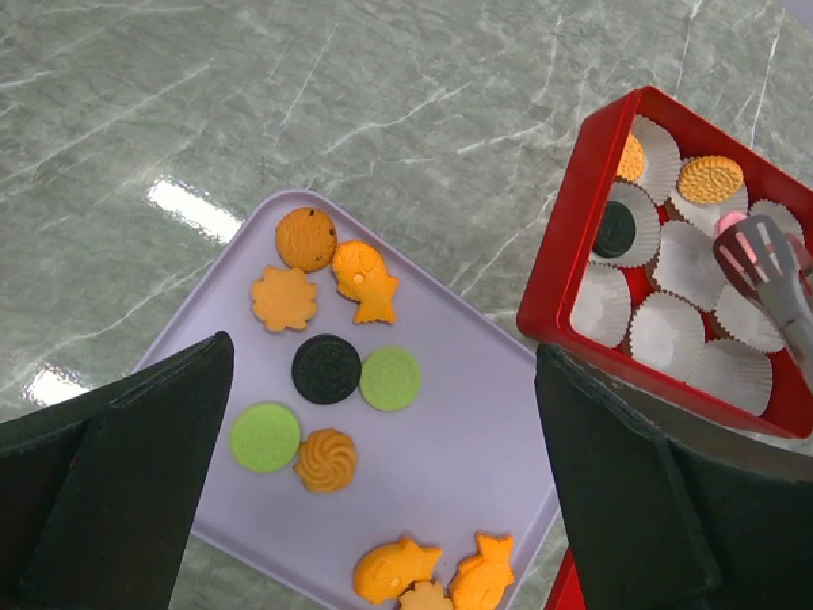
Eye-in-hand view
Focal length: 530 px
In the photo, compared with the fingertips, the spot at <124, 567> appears lower.
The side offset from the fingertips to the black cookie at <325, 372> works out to 4.6 centimeters left.
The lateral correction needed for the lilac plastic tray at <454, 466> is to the right.
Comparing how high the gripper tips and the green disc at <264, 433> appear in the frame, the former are higher.
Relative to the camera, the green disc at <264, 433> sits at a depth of 33.8 centimeters.
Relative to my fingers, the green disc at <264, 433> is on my left.
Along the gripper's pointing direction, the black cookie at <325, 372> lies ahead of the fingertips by 9.7 centimeters.
